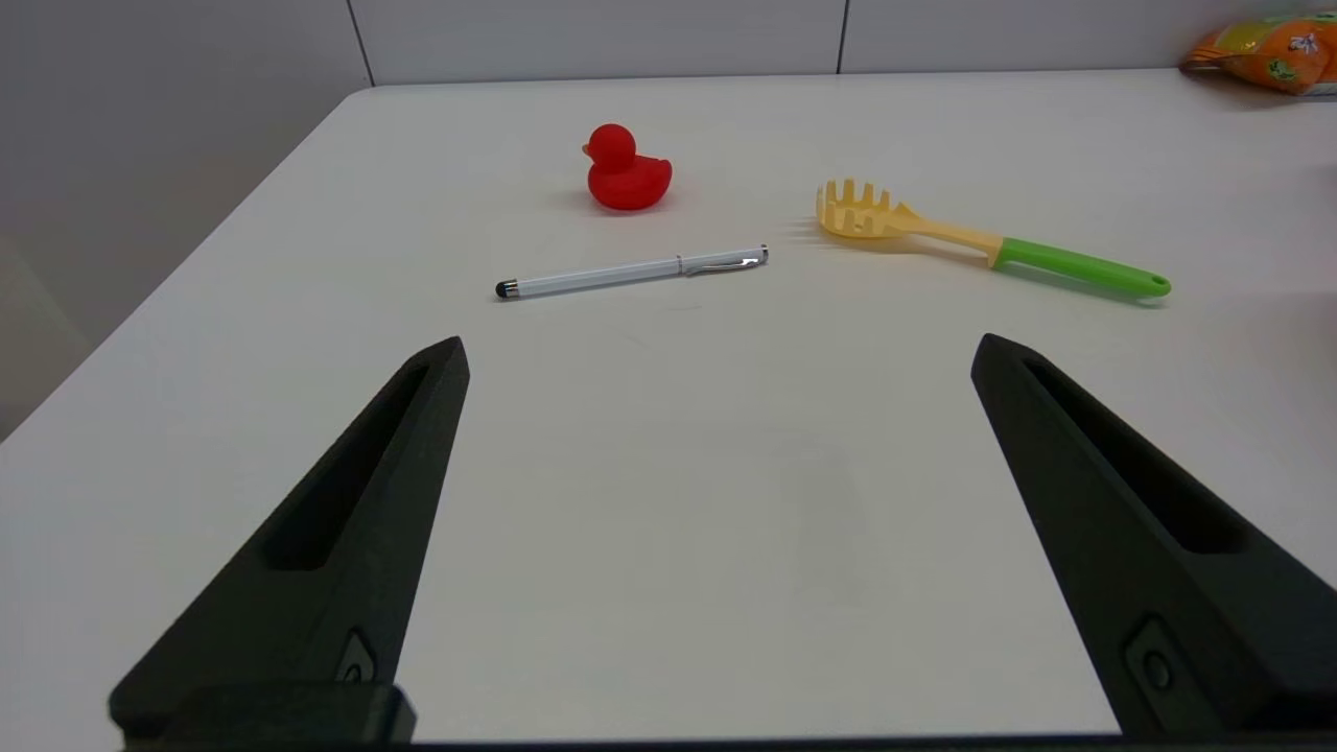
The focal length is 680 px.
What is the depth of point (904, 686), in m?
0.19
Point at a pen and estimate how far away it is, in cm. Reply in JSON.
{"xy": [633, 273], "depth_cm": 34.3}
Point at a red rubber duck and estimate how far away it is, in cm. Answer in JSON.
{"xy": [625, 172], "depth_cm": 39.1}
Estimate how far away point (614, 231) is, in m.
0.39
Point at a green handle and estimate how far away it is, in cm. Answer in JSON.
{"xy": [1073, 266], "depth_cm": 32.6}
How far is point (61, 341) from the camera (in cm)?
75.4
